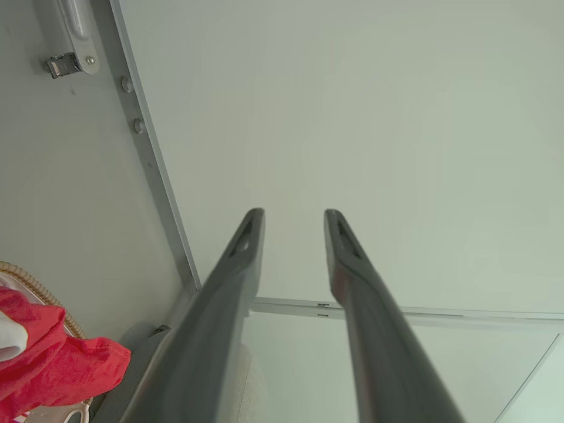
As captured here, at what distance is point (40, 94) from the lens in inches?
16.00

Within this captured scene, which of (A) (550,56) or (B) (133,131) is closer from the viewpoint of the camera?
(A) (550,56)

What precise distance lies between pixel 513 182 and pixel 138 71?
2.675 feet

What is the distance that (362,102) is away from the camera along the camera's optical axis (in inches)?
22.17

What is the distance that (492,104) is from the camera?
0.495 m

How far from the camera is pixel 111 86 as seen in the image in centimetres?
53.5

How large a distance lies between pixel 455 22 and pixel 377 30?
0.123 meters

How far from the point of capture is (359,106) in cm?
56.8

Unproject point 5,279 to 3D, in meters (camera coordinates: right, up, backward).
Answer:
(-0.305, -0.075, -0.312)

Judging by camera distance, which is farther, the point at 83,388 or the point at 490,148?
the point at 490,148

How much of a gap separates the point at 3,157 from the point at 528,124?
822 mm

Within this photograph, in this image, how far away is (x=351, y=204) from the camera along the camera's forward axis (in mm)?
679

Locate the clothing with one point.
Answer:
(27,352)

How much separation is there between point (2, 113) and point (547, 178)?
0.895 metres

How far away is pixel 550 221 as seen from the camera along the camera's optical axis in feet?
1.893

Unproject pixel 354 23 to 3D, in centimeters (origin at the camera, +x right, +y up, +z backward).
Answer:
(12.8, 33.2, -49.2)

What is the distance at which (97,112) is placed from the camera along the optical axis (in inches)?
20.13
